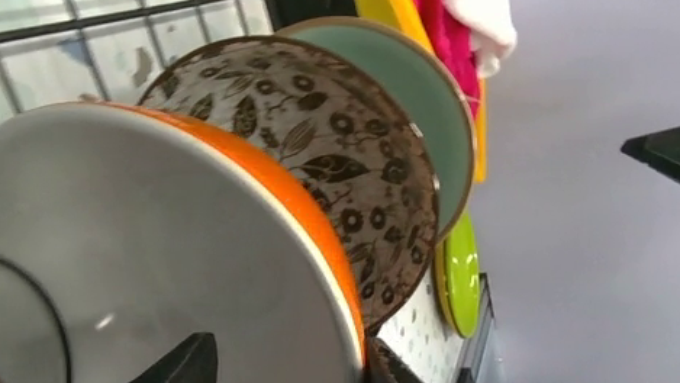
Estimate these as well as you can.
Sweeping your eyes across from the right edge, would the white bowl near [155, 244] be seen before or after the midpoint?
after
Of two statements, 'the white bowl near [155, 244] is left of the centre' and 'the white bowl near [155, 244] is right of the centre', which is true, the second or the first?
the first
